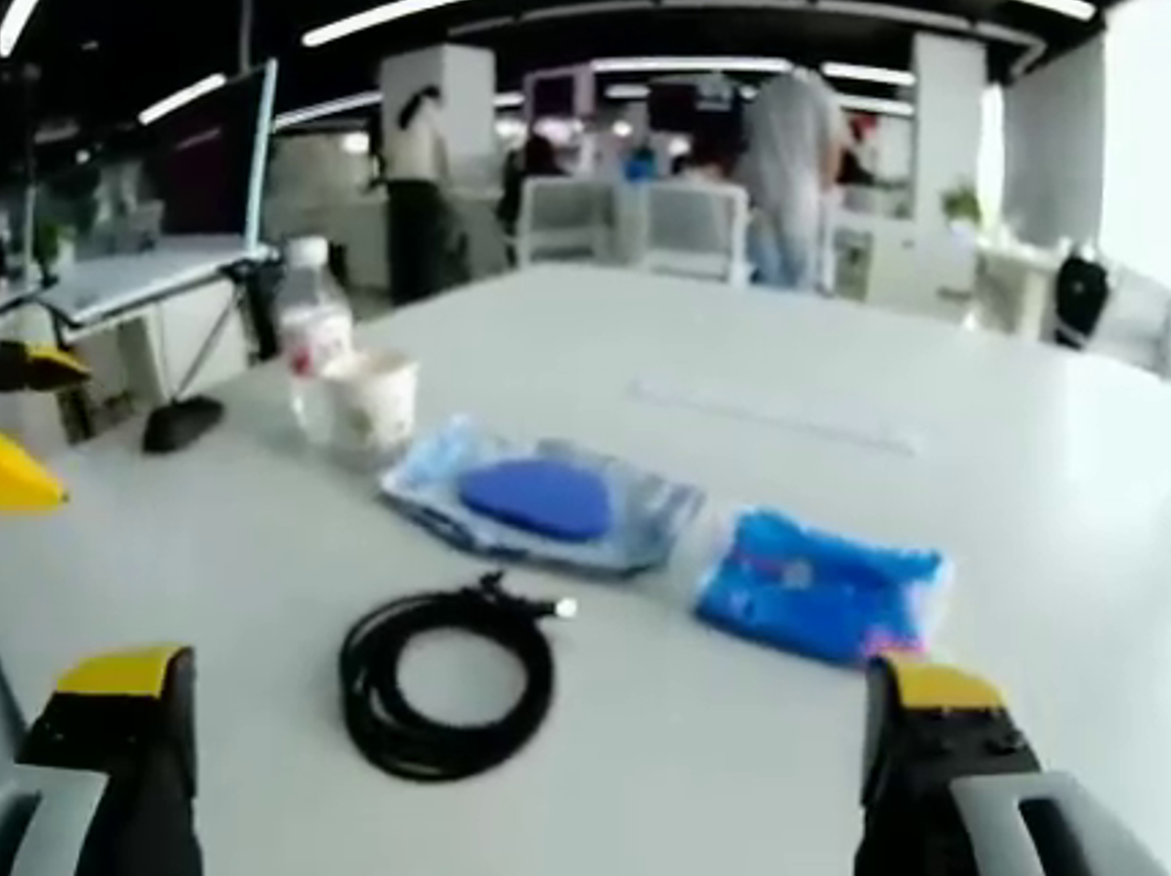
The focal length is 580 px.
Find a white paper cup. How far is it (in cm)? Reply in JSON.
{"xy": [369, 383], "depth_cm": 41.8}
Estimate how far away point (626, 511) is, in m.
0.37
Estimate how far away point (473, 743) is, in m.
0.22
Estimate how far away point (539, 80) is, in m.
3.34
